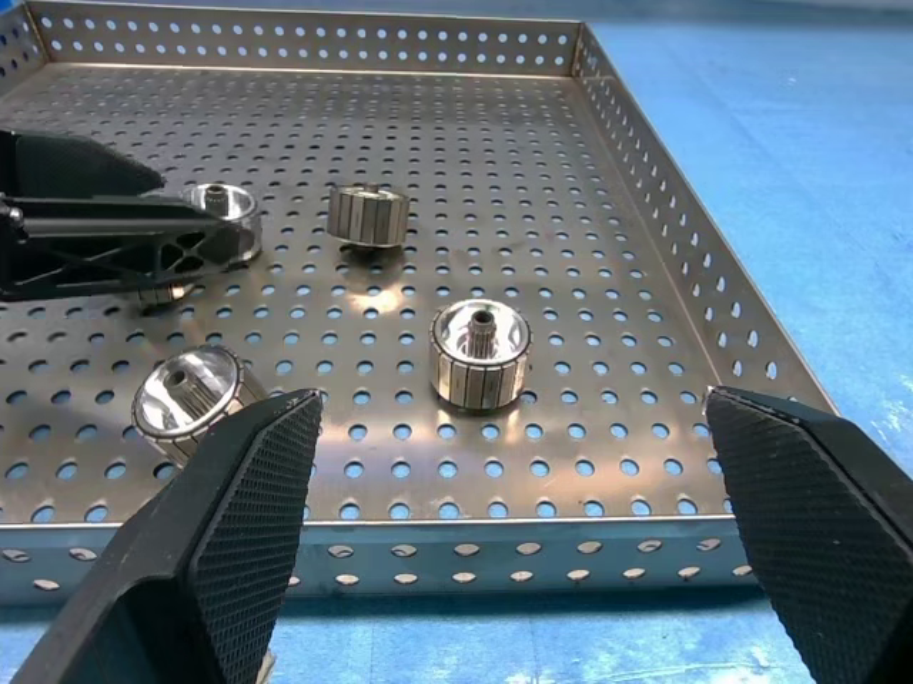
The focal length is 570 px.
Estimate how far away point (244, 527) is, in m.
0.070
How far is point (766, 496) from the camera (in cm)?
8.4
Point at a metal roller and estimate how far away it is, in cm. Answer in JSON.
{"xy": [480, 338], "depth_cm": 19.6}
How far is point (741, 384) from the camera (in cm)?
20.9
